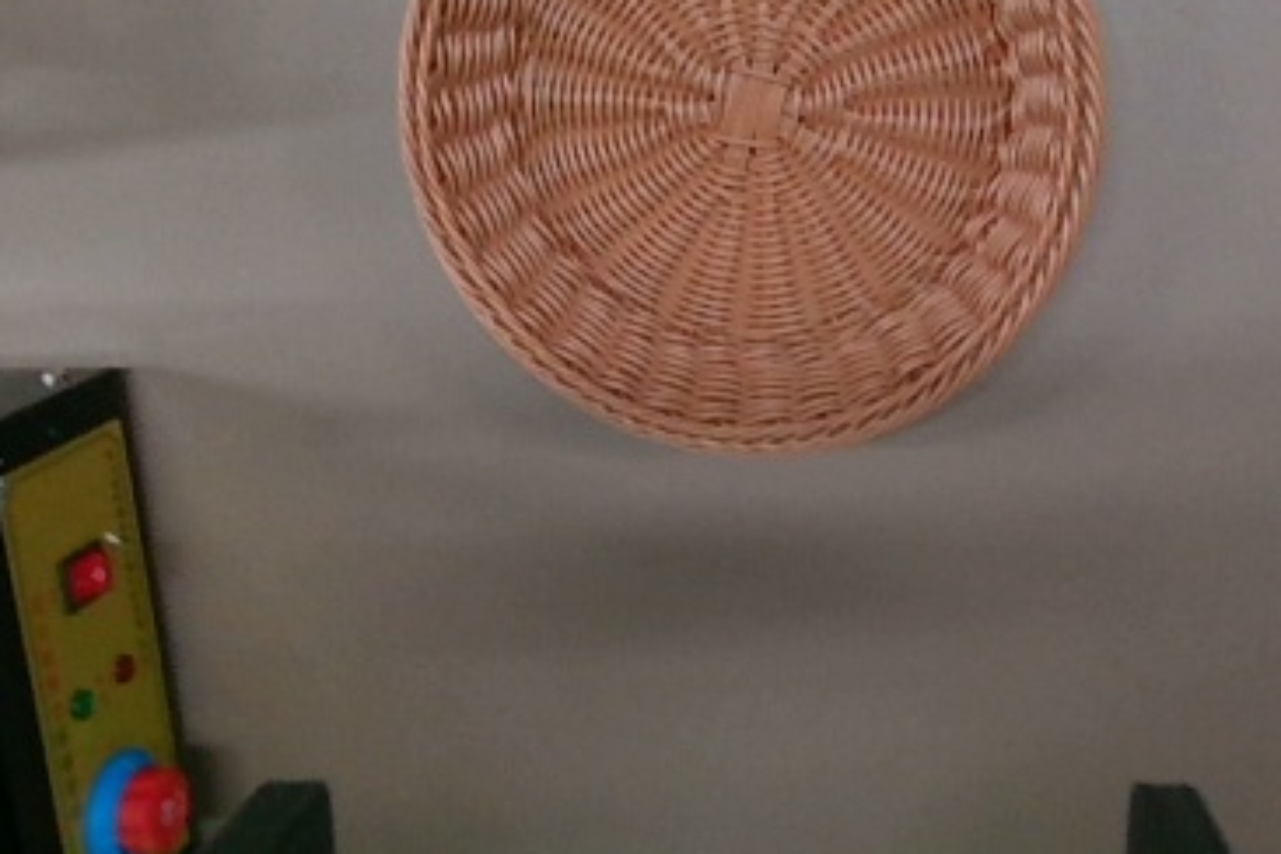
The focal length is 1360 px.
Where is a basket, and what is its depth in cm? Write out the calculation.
Pixel: (757, 82)
Edges: (404, 92), (1100, 92)
Apparent span = 1100 − 404 = 696 px
True span ≈ 28.8 cm
Distance from the camera = focal length × true span / apparent span = 1360 × 28.8 / 696 = 56.3 cm
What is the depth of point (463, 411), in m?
0.655
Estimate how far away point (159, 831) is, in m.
0.641
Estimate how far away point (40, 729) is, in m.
0.578
